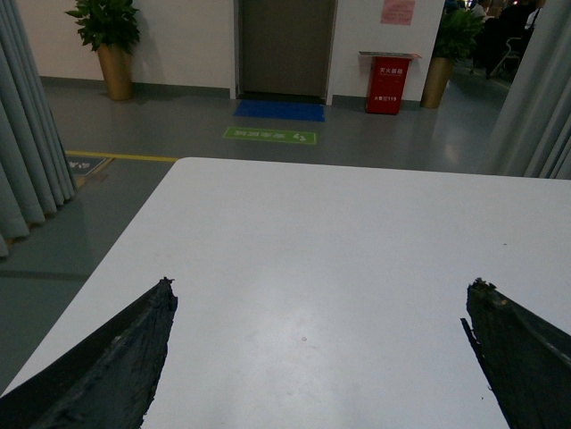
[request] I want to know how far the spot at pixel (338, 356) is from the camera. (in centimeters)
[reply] Relative to the camera, the spot at pixel (338, 356) sits at a depth of 32.8 cm.
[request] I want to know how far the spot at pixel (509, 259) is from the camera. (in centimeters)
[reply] Relative to the camera, the spot at pixel (509, 259) sits at a depth of 48.5 cm.
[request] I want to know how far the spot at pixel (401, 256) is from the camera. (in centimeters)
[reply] Relative to the camera, the spot at pixel (401, 256) sits at a depth of 47.8 cm.
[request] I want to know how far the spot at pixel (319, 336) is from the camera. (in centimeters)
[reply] Relative to the camera, the spot at pixel (319, 336) sits at a depth of 34.8 cm.
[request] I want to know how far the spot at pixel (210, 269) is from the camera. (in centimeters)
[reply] Relative to the camera, the spot at pixel (210, 269) sits at a depth of 43.4 cm.
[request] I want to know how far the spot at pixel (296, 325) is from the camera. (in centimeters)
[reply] Relative to the camera, the spot at pixel (296, 325) sits at a depth of 35.9 cm.
